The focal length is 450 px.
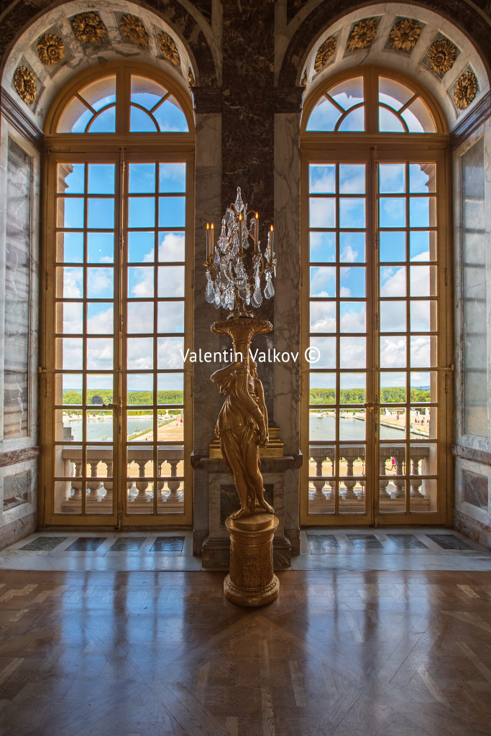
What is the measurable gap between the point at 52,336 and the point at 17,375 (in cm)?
57

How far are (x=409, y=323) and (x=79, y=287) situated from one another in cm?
357

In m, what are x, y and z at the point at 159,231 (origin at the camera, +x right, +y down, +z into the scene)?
(-0.92, -1.46, 4.79)

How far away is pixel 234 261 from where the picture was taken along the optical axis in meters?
3.29

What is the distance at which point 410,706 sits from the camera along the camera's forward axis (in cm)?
219

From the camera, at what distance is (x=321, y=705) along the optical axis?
86.3 inches

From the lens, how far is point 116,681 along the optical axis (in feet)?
7.78

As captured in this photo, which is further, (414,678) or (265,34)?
(265,34)

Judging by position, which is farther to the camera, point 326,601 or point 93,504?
point 93,504

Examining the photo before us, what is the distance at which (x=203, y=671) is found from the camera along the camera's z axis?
2448 mm

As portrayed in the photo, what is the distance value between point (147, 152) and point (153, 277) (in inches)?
53.0

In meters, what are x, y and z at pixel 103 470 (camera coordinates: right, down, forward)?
(-1.52, 1.09, 4.88)

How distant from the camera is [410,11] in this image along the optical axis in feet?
13.6

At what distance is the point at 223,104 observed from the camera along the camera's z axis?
4028 millimetres

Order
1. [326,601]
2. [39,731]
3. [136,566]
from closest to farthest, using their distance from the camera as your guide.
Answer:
1. [39,731]
2. [326,601]
3. [136,566]

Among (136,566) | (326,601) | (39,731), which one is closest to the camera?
(39,731)

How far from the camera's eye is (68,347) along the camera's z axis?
16.0ft

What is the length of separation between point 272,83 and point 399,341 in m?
2.81

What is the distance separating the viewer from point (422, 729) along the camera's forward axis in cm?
205

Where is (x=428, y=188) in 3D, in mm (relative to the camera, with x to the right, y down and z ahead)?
(2018, -1977, 4900)

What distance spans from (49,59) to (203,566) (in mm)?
5063

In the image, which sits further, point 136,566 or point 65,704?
point 136,566

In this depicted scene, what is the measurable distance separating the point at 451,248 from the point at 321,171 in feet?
5.35
